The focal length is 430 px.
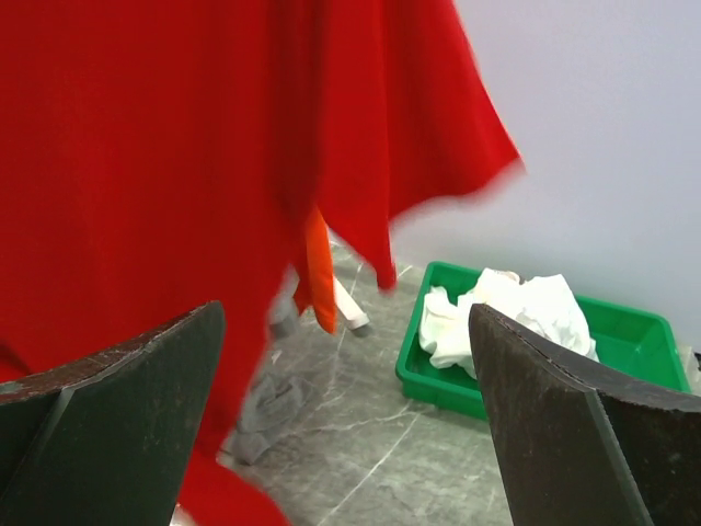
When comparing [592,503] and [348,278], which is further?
[348,278]

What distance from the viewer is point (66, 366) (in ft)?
0.30

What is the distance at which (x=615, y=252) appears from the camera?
0.65 metres

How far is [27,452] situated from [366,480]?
1.638ft

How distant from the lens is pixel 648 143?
1.809ft

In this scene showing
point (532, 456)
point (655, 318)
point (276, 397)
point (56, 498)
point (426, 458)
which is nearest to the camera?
point (56, 498)

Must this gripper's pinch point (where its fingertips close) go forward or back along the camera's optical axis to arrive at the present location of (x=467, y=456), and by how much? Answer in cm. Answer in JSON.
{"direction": "forward", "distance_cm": 38.3}

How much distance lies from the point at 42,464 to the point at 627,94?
64.9 centimetres

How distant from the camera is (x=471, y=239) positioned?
0.74m

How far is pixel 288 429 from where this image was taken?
1.793ft

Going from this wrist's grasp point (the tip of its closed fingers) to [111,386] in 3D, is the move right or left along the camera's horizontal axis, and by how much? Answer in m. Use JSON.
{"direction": "left", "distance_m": 0.044}

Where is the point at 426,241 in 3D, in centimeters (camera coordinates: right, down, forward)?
(12.2, -3.5, 77.8)

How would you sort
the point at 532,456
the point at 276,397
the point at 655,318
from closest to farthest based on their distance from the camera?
the point at 532,456 < the point at 276,397 < the point at 655,318

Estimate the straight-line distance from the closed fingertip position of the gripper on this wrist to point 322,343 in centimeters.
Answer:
52.0

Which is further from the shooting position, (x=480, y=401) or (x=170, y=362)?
(x=480, y=401)

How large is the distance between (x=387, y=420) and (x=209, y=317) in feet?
1.56

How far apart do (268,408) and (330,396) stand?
0.272 feet

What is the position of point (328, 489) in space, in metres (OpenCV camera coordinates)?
(-0.035, 0.263, 0.493)

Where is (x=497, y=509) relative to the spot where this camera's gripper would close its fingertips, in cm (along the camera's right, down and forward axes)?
(16.4, 26.4, 33.7)

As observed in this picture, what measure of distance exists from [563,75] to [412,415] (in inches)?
19.10

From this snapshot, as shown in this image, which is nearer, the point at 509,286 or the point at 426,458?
the point at 426,458

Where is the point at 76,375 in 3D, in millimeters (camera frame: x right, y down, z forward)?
(-56, 23, 84)

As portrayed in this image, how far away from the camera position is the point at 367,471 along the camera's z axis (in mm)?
511

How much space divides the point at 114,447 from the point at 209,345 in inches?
2.07

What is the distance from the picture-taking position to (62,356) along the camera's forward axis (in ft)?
0.86

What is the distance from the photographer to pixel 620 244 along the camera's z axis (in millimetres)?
640

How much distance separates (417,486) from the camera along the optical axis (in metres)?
0.50
